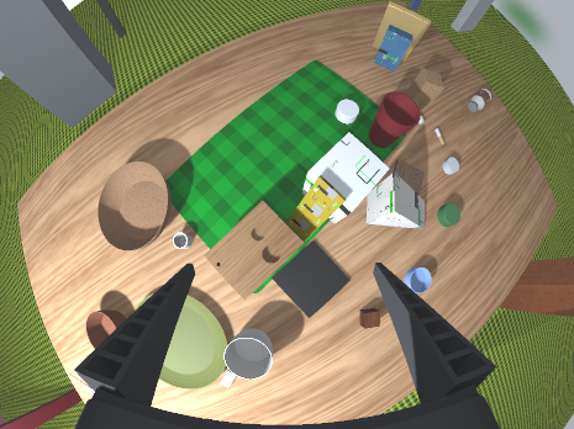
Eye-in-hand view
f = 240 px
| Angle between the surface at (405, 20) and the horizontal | 73 degrees |
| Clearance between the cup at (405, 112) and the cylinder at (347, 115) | 3.6 centimeters |
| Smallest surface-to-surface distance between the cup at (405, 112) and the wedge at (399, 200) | 9.4 centimeters |
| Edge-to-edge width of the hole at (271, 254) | 2.8 centimeters |
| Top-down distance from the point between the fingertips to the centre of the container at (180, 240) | 19.4 centimeters |
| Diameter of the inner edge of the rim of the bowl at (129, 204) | 17.3 centimeters |
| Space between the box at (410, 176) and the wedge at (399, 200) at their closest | 1.0 centimeters |
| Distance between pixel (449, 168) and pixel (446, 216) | 11.7 centimeters |
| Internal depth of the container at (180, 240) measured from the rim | 2.4 centimeters |
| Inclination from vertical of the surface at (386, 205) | 0 degrees |
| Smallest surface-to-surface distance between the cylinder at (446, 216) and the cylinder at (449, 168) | 7.9 centimeters |
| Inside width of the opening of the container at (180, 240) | 2.6 centimeters |
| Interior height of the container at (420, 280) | 2.0 centimeters |
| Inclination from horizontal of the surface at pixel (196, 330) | 0 degrees |
